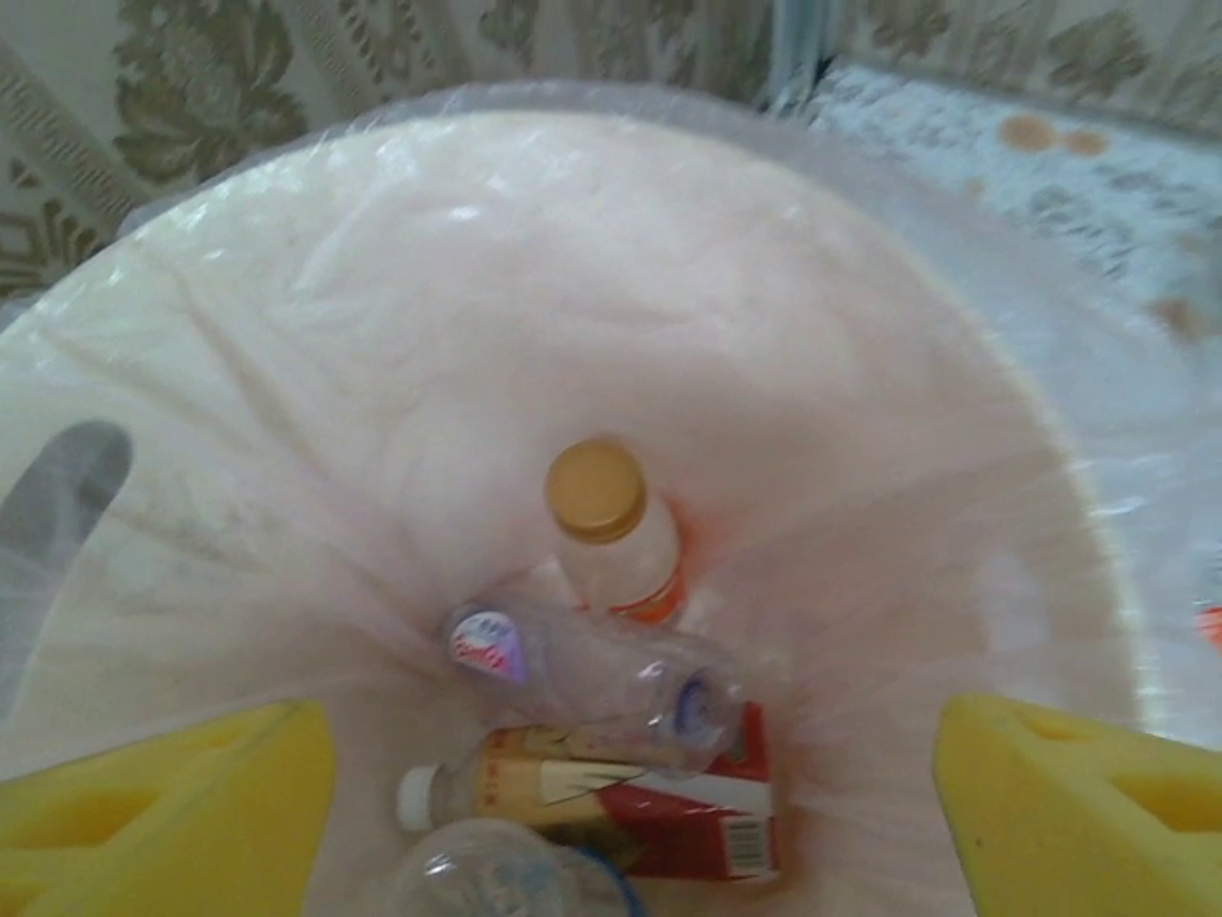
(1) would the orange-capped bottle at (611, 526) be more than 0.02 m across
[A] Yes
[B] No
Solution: [A] Yes
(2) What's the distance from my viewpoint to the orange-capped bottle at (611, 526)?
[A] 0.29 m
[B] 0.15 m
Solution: [A] 0.29 m
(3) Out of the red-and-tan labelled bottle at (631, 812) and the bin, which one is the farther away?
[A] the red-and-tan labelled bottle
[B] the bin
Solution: [A] the red-and-tan labelled bottle
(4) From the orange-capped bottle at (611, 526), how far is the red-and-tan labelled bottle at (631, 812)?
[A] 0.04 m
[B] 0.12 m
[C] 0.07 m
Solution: [B] 0.12 m
